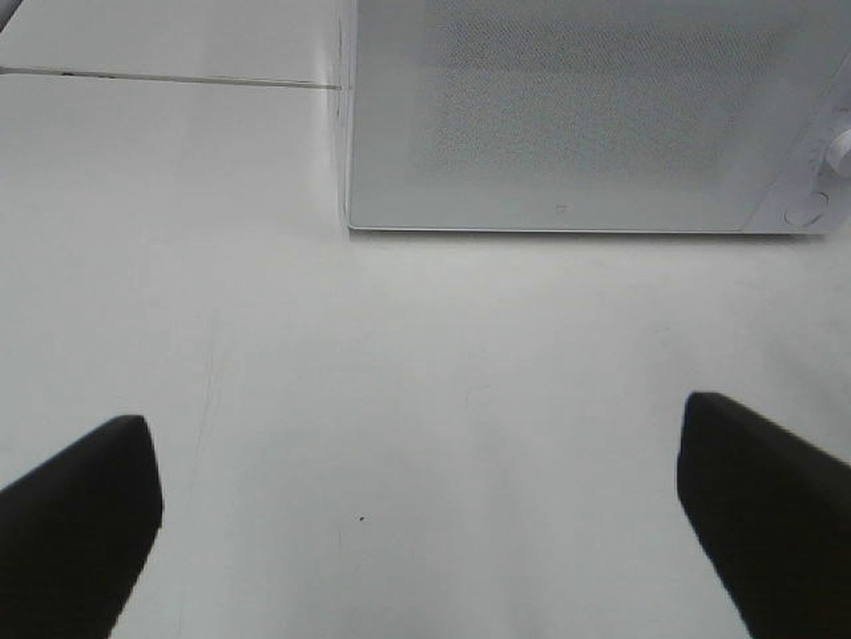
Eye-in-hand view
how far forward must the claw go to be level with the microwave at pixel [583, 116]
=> 38.3 centimetres
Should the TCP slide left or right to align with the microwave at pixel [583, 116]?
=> Right
